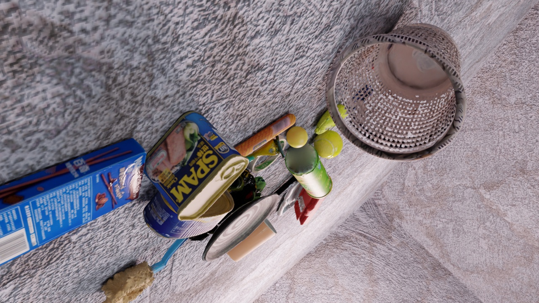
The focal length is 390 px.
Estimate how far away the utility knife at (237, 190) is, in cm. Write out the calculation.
Opposite edges: (245, 170), (236, 209)
True span parallel to the image plane ≈ 7.9 cm
Span in the image = √((245 − 236)² + (209 − 170)²) = 40 px
Depth = focal length × true span ÷ span in the image = 390 × 7.9 ÷ 40 = 77.0 cm
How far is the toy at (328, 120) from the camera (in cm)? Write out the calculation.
Opposite edges: (314, 129), (346, 110)
True span parallel to the image plane ≈ 7.9 cm
Span in the image = √((346 − 314)² + (129 − 110)²) = 37 px
Depth = focal length × true span ÷ span in the image = 390 × 7.9 ÷ 37 = 83.3 cm
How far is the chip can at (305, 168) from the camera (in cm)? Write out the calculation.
Opposite edges: (292, 147), (320, 198)
True span parallel to the image plane ≈ 13.2 cm
Span in the image = √((320 − 292)² + (198 − 147)²) = 58 px
Depth = focal length × true span ÷ span in the image = 390 × 13.2 ÷ 58 = 88.8 cm
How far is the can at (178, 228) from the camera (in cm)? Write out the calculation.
Opposite edges: (143, 209), (233, 207)
True span parallel to the image plane ≈ 12.9 cm
Span in the image = √((233 − 143)² + (209 − 207)²) = 90 px
Depth = focal length × true span ÷ span in the image = 390 × 12.9 ÷ 90 = 55.9 cm
